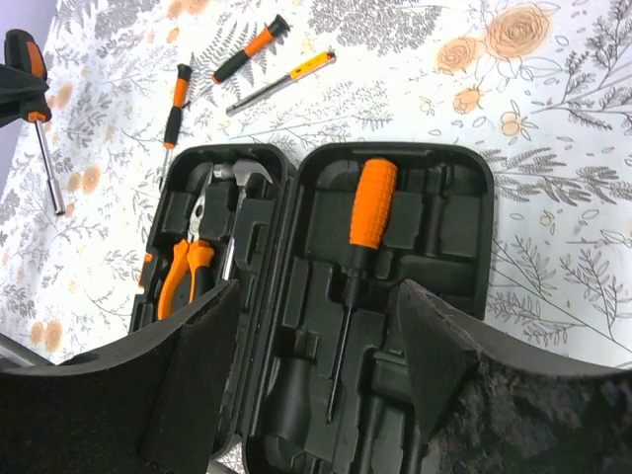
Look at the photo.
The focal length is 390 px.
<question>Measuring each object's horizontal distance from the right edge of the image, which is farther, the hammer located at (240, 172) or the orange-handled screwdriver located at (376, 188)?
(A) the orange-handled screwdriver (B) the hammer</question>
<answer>(B) the hammer</answer>
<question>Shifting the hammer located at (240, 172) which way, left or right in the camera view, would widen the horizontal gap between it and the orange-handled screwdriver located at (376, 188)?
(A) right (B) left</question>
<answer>(B) left</answer>
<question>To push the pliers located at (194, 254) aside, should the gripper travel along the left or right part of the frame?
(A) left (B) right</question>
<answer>(A) left</answer>
